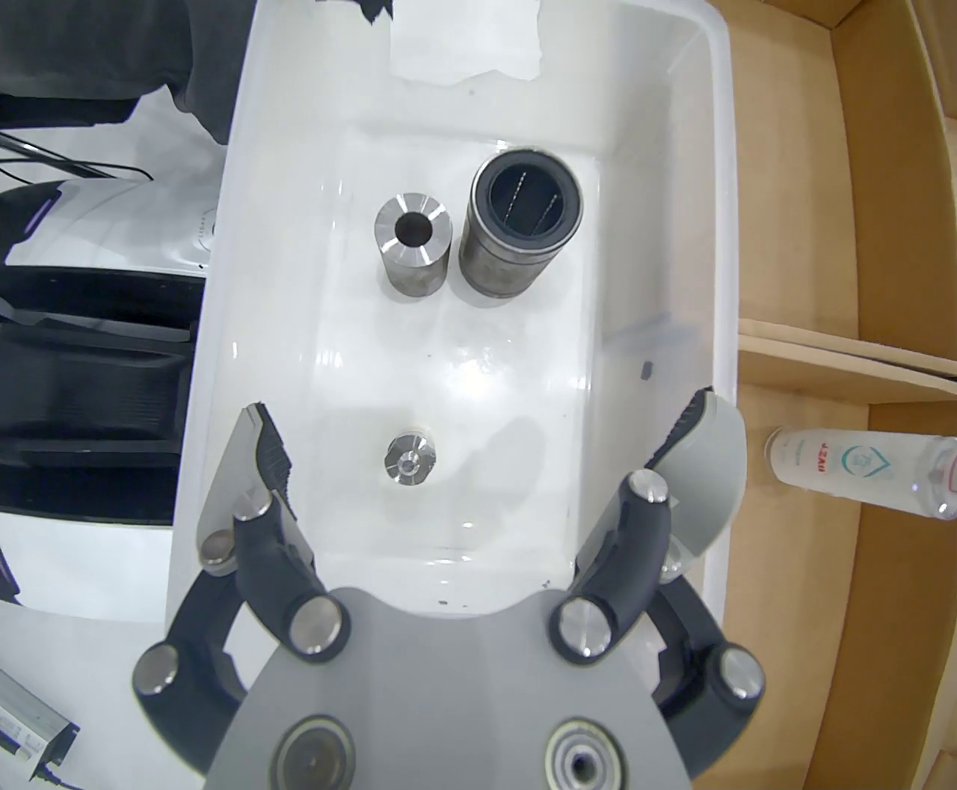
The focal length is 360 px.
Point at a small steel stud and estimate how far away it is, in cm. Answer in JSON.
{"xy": [408, 457], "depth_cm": 16.6}
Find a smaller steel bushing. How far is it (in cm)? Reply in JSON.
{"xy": [415, 243], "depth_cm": 18.1}
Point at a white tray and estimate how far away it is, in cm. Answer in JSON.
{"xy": [718, 224], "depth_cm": 13.7}
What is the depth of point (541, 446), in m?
0.22
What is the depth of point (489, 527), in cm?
21.9
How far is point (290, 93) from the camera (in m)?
0.15
